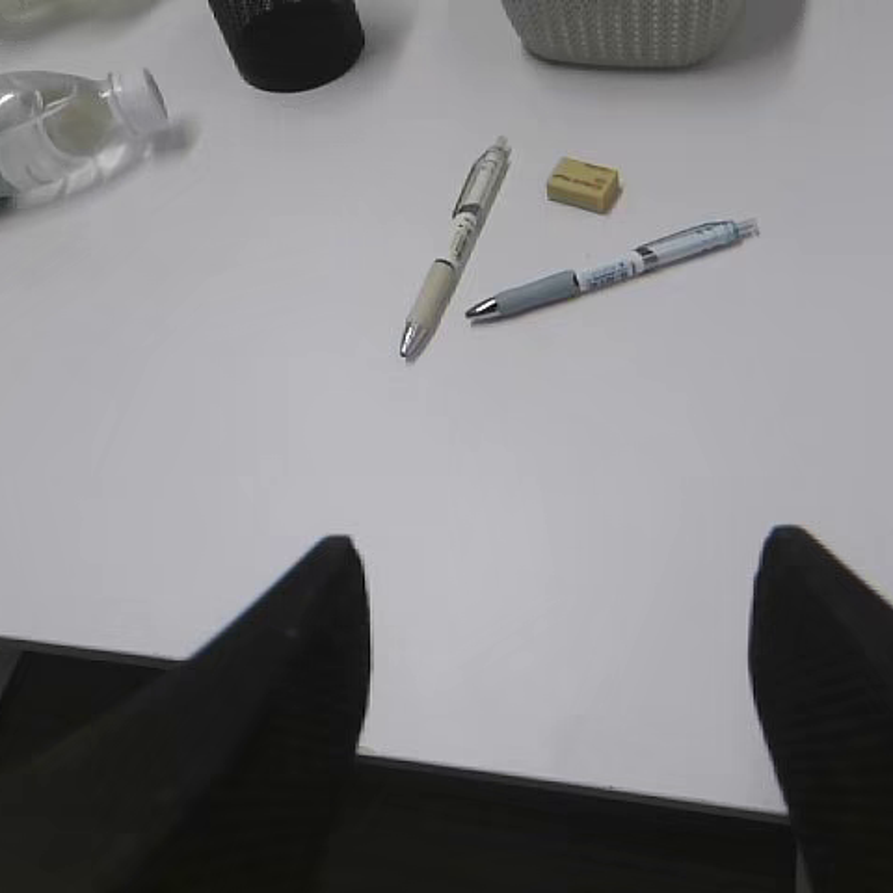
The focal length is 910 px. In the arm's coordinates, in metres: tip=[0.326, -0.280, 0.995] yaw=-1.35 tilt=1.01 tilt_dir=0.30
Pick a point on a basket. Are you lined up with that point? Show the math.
Basket: pixel (581, 32)
Going straight down, the gripper lands at: (638, 846)
Gap right in the picture ≈ -0.005 m
Gap up in the picture ≈ 0.393 m
Picture right, in the arm's axes = (cos(yaw), sin(yaw)) = (cos(-1.35), sin(-1.35)) = (0.219, -0.976)
Picture up, in the arm's axes = (-sin(yaw), cos(yaw)) = (0.976, 0.219)
Move = gap right × picture right + gap up × picture up = -0.005 × (0.219, -0.976) + 0.393 × (0.976, 0.219) = (0.382, 0.091) m
Target = tip + move = (0.326, -0.280) + (0.382, 0.091) = (0.708, -0.189) m
Length of the move = √(0.382² + 0.091²) = 0.393 m
Lined up (within 0.02 m)? 0.393 ≥ 0.02, so no
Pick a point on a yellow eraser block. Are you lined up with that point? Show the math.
Yellow eraser block: pixel (581, 185)
Going straight down, the gripper lands at: (638, 846)
Gap right in the picture ≈ -0.010 m
Gap up in the picture ≈ 0.294 m
Picture right, in the arm's axes = (cos(yaw), sin(yaw)) = (cos(-1.35), sin(-1.35)) = (0.219, -0.976)
Picture up, in the arm's axes = (-sin(yaw), cos(yaw)) = (0.976, 0.219)
Move = gap right × picture right + gap up × picture up = -0.010 × (0.219, -0.976) + 0.294 × (0.976, 0.219) = (0.285, 0.074) m
Target = tip + move = (0.326, -0.280) + (0.285, 0.074) = (0.611, -0.206) m
Length of the move = √(0.285² + 0.074²) = 0.294 m
Lined up (within 0.02 m)? 0.294 ≥ 0.02, so no
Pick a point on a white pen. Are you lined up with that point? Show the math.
White pen: pixel (486, 175)
Going straight down, the gripper lands at: (638, 846)
Gap right in the picture ≈ -0.057 m
Gap up in the picture ≈ 0.310 m
Picture right, in the arm's axes = (cos(yaw), sin(yaw)) = (cos(-1.35), sin(-1.35)) = (0.219, -0.976)
Picture up, in the arm's axes = (-sin(yaw), cos(yaw)) = (0.976, 0.219)
Move = gap right × picture right + gap up × picture up = -0.057 × (0.219, -0.976) + 0.310 × (0.976, 0.219) = (0.290, 0.124) m
Target = tip + move = (0.326, -0.280) + (0.290, 0.124) = (0.616, -0.156) m
Length of the move = √(0.290² + 0.124²) = 0.315 m
Lined up (within 0.02 m)? 0.315 ≥ 0.02, so no
